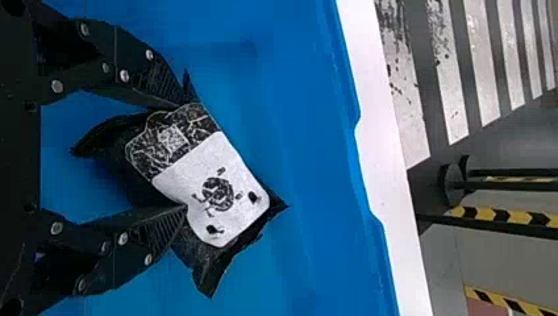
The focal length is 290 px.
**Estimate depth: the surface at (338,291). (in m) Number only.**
0.27

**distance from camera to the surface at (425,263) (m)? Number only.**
1.91

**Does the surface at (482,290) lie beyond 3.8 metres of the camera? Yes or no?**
no

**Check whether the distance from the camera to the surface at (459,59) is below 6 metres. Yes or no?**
yes

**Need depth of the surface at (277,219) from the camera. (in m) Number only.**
0.27

